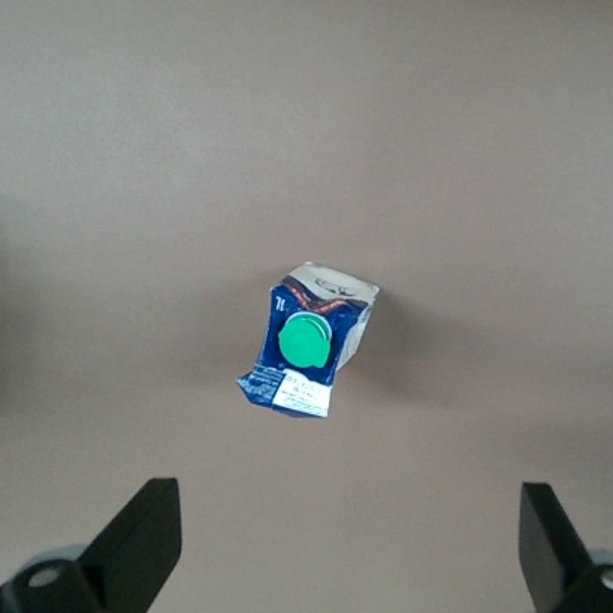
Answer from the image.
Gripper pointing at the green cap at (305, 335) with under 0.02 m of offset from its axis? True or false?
False
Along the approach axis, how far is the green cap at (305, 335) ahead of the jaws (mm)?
201
